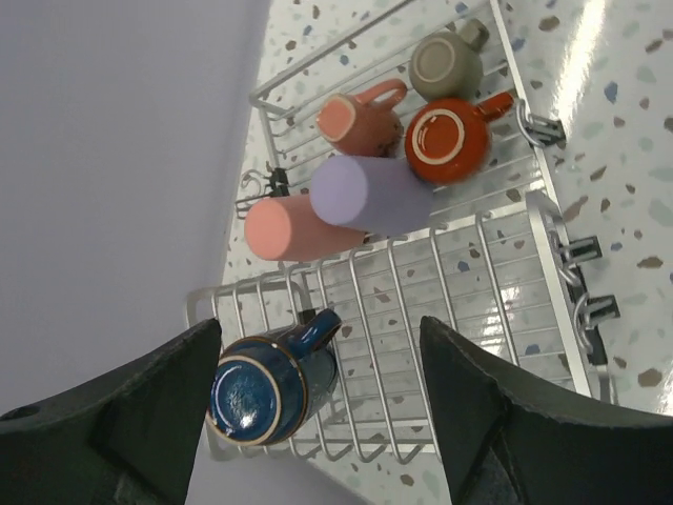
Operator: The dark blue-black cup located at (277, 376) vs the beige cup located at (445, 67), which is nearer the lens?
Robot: dark blue-black cup
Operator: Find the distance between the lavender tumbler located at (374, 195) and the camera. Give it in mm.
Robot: 351
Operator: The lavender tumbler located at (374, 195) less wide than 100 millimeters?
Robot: Yes
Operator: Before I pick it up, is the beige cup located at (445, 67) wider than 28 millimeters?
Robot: Yes
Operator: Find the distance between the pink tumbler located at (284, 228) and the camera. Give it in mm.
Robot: 389
